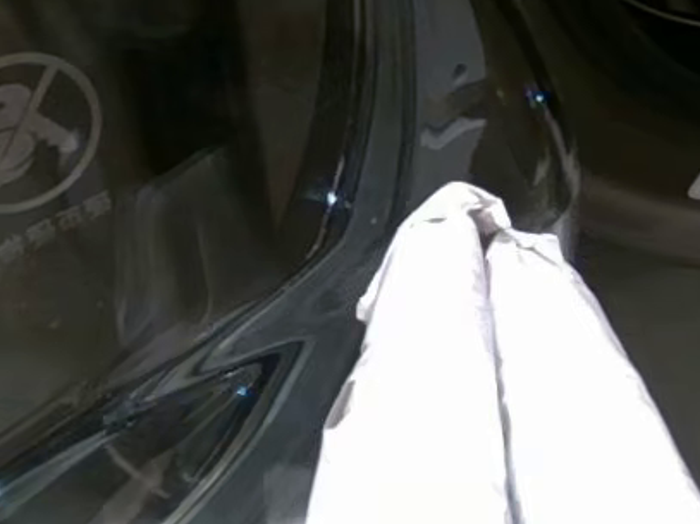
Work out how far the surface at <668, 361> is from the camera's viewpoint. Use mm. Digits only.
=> 737
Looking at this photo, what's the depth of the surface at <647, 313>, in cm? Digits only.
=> 69.5
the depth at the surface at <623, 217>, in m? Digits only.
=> 0.650
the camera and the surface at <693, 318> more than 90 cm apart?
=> no
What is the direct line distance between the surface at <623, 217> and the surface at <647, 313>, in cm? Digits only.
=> 7.9
